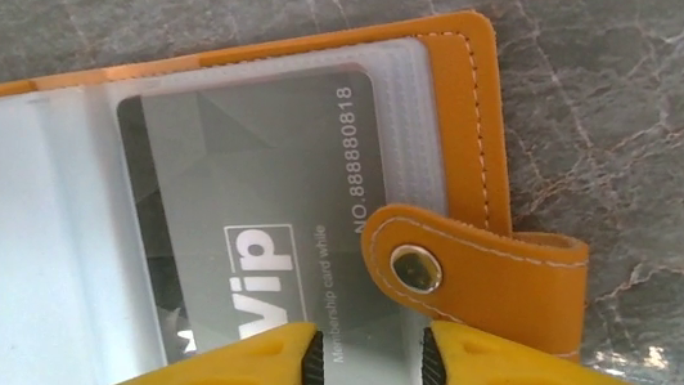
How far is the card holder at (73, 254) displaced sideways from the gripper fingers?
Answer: Just about 3 inches to the left.
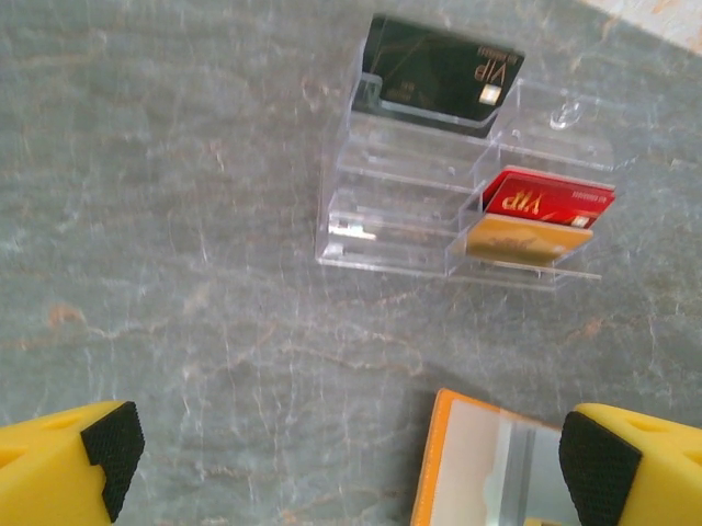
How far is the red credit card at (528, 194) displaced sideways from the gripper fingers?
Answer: Just about 5 inches to the right.
